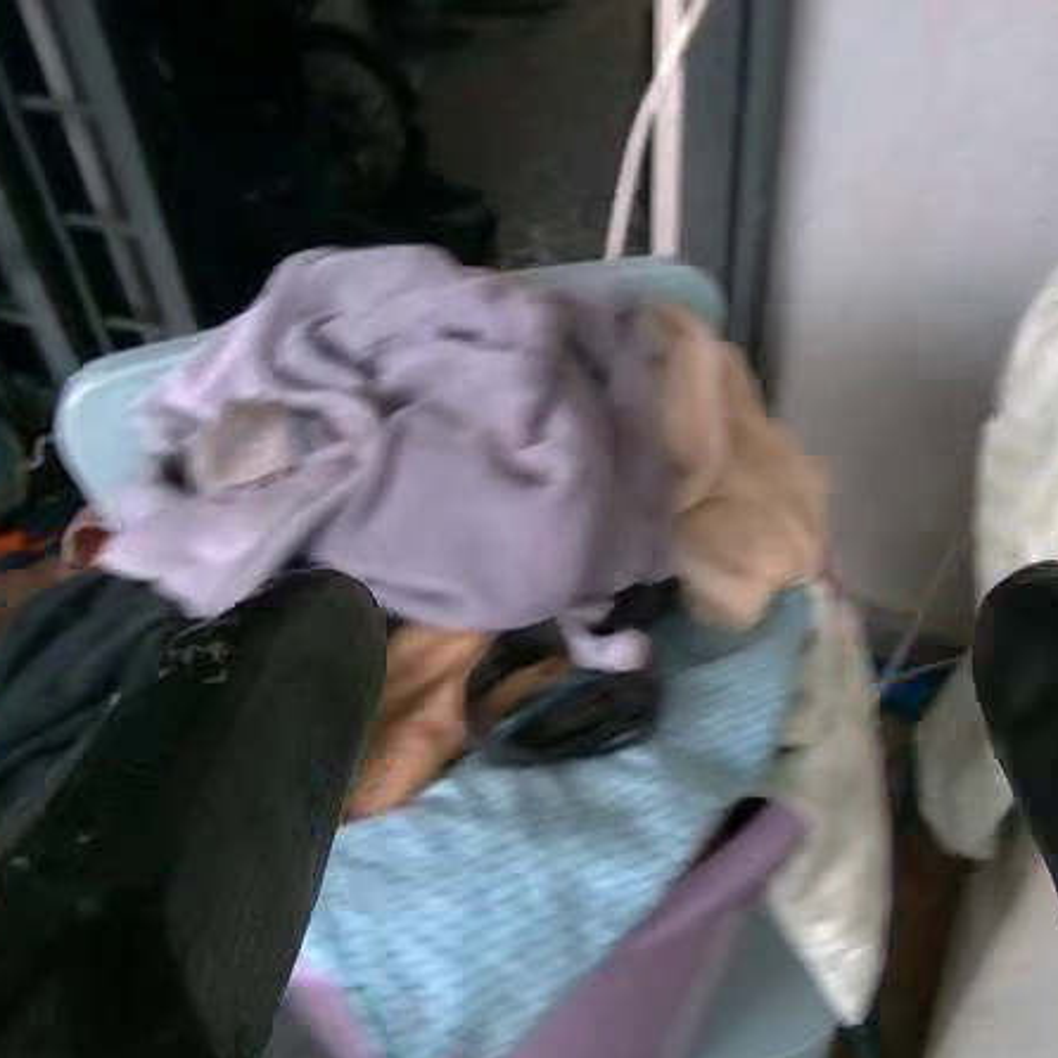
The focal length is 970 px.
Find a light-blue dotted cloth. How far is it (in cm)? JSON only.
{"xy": [468, 902], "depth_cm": 29.9}
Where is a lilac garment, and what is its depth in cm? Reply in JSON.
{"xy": [463, 456], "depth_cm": 34.7}
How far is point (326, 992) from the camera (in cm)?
29.8
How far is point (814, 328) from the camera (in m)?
0.96
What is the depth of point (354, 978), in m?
0.29
